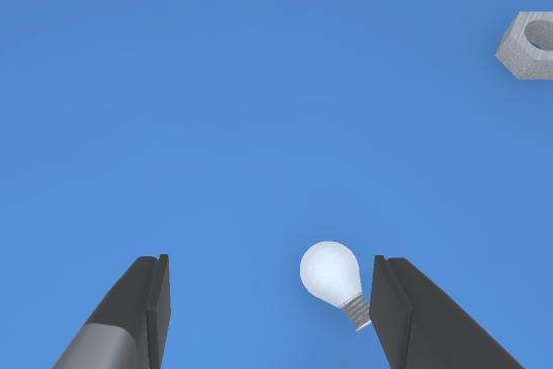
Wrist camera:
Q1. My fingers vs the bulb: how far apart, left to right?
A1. It's 0.033 meters to the right.

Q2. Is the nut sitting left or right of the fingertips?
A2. Right, as far as I can tell.

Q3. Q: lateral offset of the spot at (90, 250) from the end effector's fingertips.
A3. Around 0.074 meters to the left.

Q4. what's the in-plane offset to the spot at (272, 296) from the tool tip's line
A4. It needs 0.009 meters to the right and 0.057 meters down.

